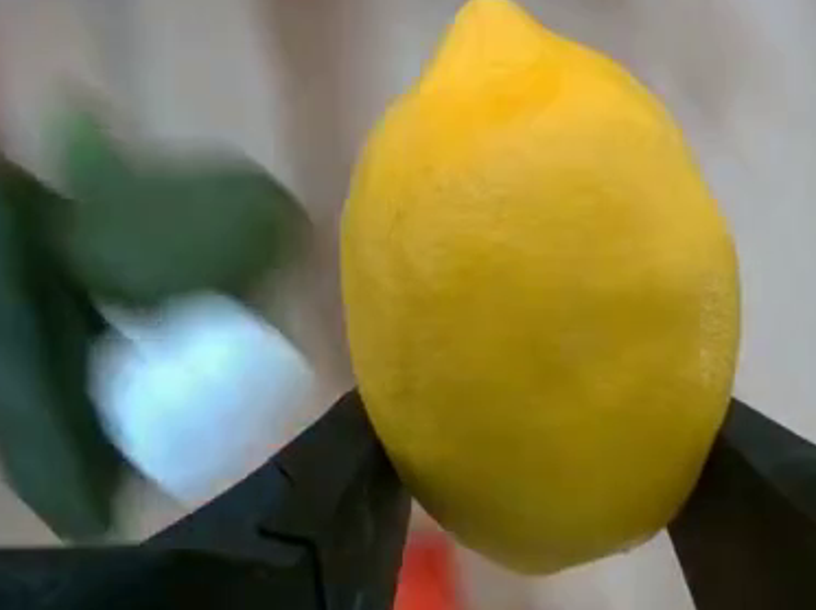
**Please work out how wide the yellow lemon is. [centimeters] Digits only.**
4.7

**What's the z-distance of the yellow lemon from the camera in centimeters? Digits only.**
6.9

